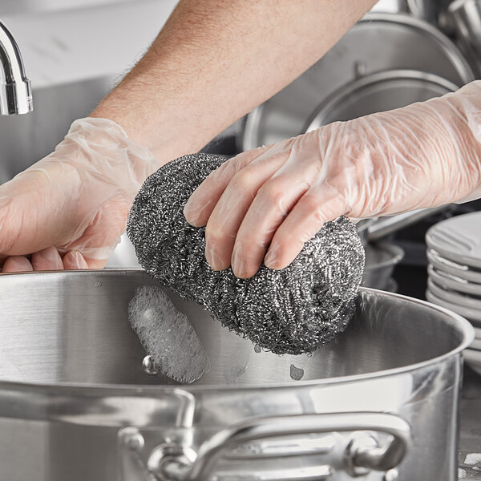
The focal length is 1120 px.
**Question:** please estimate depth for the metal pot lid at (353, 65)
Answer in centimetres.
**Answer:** Approximately 139.3 centimeters.

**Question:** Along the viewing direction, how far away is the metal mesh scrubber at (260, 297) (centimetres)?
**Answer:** Approximately 62.8 centimeters.

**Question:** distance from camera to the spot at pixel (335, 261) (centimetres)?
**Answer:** Approximately 63.1 centimeters.

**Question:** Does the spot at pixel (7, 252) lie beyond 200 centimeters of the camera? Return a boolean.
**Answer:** False

